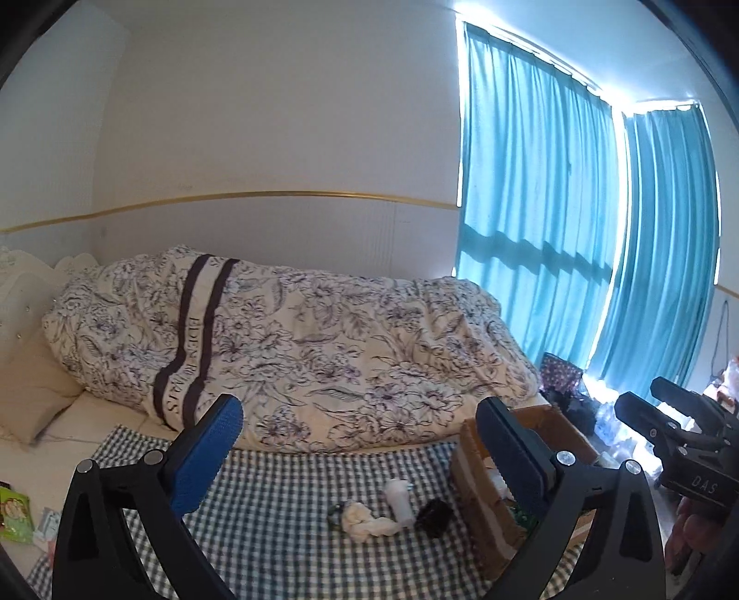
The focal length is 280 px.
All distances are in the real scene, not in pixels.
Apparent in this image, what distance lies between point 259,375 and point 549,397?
176.8 centimetres

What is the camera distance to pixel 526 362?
2.506 ft

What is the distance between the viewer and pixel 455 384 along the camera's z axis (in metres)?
0.67

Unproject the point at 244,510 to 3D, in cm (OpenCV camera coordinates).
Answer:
(-21.0, 35.7, 40.5)

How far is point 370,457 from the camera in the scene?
0.57 meters

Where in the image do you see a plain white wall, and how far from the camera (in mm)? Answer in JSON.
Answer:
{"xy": [277, 116], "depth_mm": 1053}

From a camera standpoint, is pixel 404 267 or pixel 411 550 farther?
pixel 404 267

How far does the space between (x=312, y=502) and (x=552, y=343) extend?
6.632 feet

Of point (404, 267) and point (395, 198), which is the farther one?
point (404, 267)

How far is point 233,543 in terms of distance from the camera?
1.086 ft

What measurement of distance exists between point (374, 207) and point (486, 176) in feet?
2.21

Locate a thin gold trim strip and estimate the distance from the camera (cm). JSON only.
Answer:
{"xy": [277, 194], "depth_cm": 117.0}

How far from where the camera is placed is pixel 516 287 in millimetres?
1522

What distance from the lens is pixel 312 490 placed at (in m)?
0.48

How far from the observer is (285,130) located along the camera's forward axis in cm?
108.2

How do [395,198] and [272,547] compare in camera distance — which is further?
[395,198]

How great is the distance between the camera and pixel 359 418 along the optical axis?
1.939ft

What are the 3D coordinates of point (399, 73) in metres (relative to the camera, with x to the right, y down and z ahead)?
(0.205, -1.207, 1.017)

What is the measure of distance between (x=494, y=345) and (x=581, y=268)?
145.5cm
